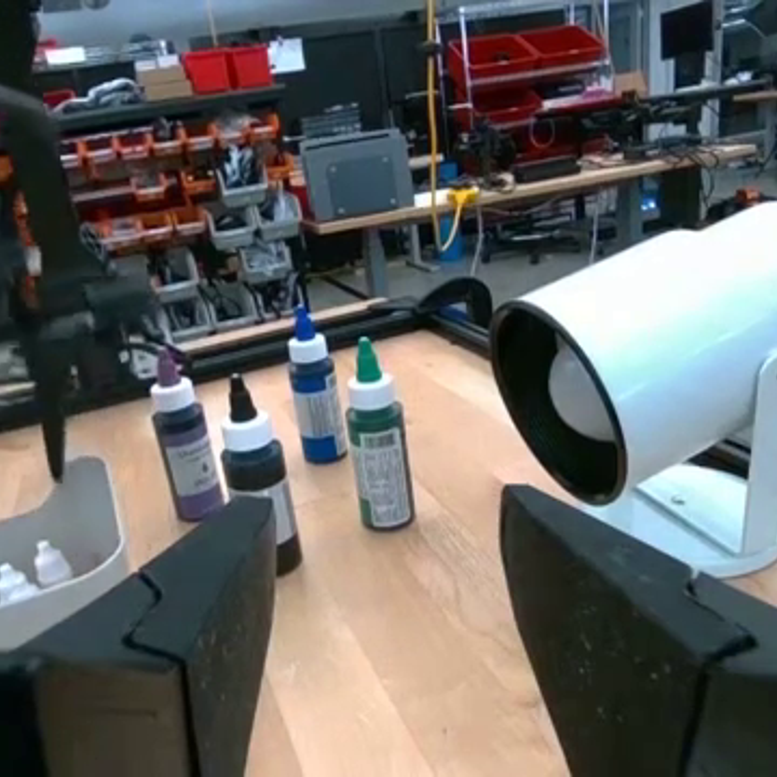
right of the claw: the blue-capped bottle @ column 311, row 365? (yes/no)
no
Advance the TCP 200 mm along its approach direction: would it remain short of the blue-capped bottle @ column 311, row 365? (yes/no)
yes
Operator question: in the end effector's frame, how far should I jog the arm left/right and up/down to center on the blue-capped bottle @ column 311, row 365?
left by 19 mm; down by 107 mm
